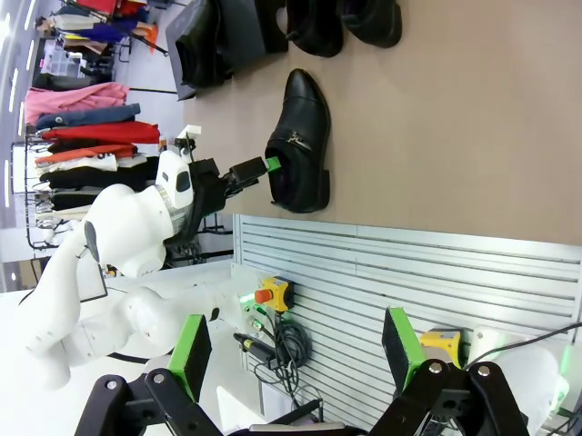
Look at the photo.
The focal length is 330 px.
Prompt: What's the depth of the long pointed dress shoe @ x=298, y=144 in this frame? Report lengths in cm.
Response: 53.9 centimetres.

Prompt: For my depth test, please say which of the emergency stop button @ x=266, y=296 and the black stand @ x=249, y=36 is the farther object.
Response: The emergency stop button, by depth.

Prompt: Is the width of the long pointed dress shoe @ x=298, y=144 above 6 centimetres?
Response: yes

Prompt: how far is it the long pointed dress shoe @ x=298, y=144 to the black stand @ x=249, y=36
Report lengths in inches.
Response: Roughly 11.3 inches.

